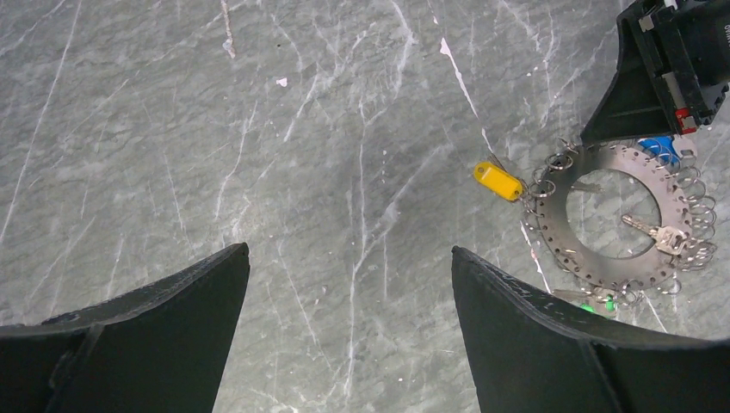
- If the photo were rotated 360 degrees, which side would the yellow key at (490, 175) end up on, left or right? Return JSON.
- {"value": "right"}
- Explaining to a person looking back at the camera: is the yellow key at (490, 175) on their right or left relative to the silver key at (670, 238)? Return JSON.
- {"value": "right"}
